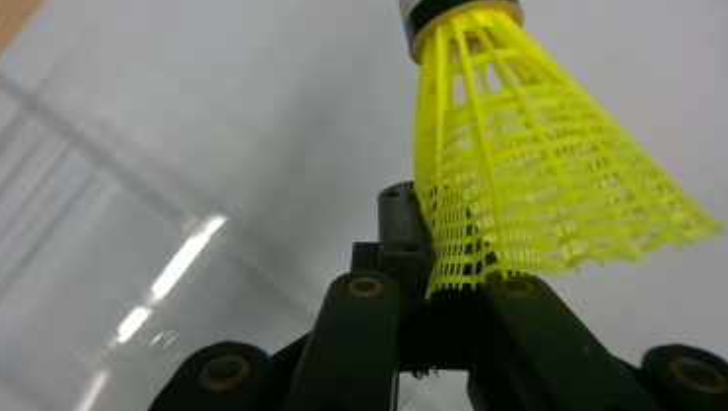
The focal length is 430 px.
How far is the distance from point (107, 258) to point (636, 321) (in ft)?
0.989

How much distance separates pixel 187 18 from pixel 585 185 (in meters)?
0.259

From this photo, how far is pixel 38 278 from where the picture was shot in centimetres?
25.0

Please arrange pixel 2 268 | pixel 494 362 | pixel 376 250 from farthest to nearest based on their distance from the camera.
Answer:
pixel 2 268, pixel 376 250, pixel 494 362

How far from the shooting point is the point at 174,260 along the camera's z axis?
247 mm

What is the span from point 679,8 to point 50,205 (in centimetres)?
38.5

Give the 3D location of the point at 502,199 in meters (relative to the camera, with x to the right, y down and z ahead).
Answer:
(0.024, -0.001, 0.073)

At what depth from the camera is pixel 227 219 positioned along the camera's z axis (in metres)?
0.247

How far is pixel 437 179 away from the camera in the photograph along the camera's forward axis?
0.081 meters

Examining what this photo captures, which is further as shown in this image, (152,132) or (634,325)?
(152,132)

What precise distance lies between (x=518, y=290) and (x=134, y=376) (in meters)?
0.245

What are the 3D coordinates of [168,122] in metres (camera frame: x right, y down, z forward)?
(-0.115, -0.048, 0.253)

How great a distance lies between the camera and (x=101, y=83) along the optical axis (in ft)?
0.840

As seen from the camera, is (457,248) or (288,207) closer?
(457,248)

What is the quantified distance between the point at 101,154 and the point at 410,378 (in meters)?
0.220

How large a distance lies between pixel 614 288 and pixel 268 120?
0.714ft

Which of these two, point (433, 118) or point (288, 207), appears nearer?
point (433, 118)

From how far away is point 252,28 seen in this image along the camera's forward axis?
25.4 centimetres

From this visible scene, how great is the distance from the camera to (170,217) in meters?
0.249

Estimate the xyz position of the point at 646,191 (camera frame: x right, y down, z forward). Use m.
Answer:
(0.044, -0.002, 0.065)

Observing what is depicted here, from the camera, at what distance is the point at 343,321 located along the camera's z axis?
0.065 m

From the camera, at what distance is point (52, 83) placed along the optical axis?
257 millimetres

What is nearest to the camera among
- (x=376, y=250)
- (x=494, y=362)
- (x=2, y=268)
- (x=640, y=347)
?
(x=494, y=362)
